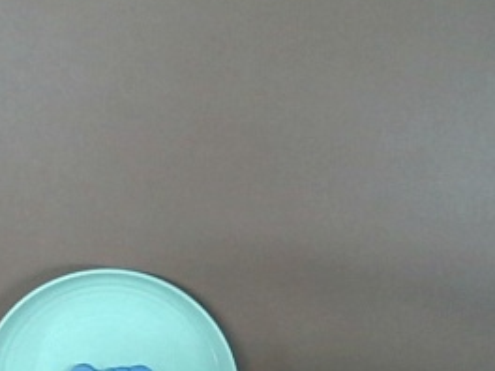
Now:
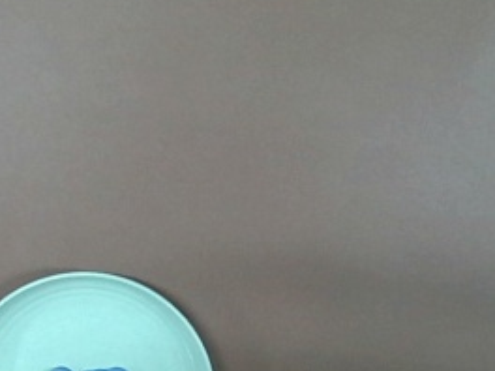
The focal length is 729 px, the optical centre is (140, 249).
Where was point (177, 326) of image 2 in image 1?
[202, 326]
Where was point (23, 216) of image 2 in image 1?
[49, 211]
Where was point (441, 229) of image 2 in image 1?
[469, 232]
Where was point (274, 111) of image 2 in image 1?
[305, 110]
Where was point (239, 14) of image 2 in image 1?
[271, 11]
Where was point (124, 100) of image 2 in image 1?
[154, 96]
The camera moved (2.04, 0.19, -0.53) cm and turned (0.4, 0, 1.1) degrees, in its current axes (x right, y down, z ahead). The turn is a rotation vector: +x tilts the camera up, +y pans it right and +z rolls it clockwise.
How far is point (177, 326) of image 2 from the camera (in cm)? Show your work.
In image 1: (202, 326)
Lens distortion: small
With the camera's turn undone = (202, 326) rotated by (-0.4, 0, -1.1) degrees = (204, 330)
Disparity in x = 204 − 177 = 27 px
Pixels from centre = 204 − 140 = 64 px
Depth = (focal length × move right − pixels from centre × move ahead) / disparity = (729 × 2.04 − 64 × (-0.53)) / 27 = (1487.16 − (-33.92)) / 27 = 1521.08 / 27 = 56.3 cm
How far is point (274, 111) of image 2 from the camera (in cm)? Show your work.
In image 1: (305, 110)
Lens distortion: small
With the camera's turn undone = (305, 110) rotated by (-0.4, 0, -1.1) degrees = (302, 112)
Disparity in x = 302 − 274 = 28 px
Pixels from centre = 302 − 140 = 162 px
Depth = (focal length × move right − pixels from centre × move ahead) / disparity = (729 × 2.04 − 162 × (-0.53)) / 28 = (1487.16 − (-85.86)) / 28 = 1573.02 / 28 = 56.2 cm
